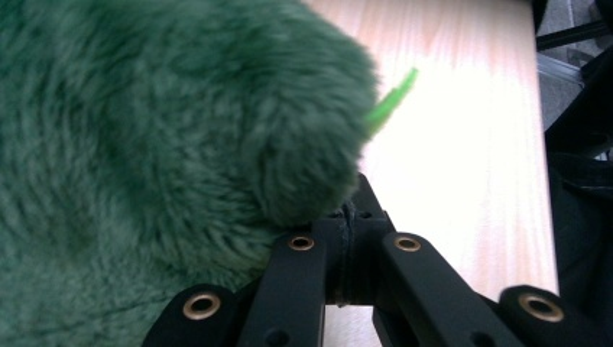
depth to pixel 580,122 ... 32.2 cm
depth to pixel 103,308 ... 8.2 cm
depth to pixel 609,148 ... 32.6 cm
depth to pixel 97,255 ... 8.3 cm
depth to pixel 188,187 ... 8.5 cm
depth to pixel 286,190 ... 7.6 cm
